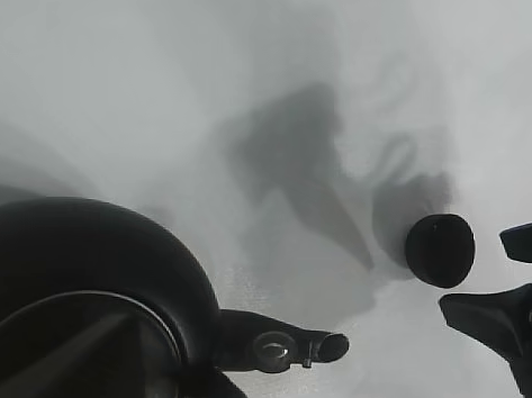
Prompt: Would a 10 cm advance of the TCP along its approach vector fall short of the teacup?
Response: yes

